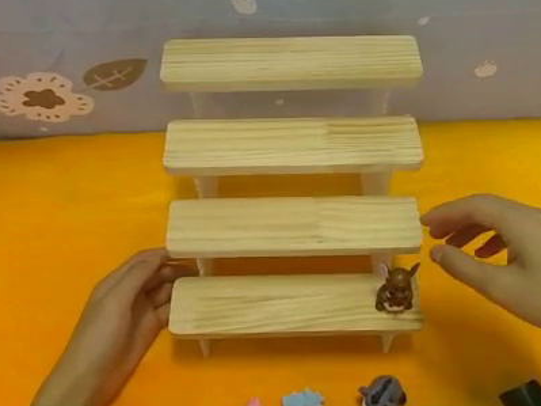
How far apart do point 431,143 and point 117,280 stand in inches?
14.65

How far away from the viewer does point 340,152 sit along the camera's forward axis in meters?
0.486

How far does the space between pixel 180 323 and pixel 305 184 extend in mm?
243

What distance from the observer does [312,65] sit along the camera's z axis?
19.25 inches

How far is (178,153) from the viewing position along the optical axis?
48.7 cm

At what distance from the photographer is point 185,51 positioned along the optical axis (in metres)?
0.497

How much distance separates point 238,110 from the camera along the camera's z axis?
66.7 centimetres

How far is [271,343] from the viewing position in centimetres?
53.2

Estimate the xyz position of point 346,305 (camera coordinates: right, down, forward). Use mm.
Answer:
(60, 90, 498)

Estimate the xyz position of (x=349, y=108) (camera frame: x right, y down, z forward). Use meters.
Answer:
(0.082, -0.108, 0.650)

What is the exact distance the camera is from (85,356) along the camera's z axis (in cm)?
46.4

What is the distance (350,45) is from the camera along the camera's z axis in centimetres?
49.5

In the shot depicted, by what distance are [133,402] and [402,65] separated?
36.0 cm

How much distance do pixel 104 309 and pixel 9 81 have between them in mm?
265

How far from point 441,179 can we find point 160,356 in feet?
1.121

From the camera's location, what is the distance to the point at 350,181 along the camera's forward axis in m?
0.665

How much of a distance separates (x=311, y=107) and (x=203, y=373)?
315mm

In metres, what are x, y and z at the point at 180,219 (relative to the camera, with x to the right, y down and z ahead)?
(-0.071, 0.014, 0.499)
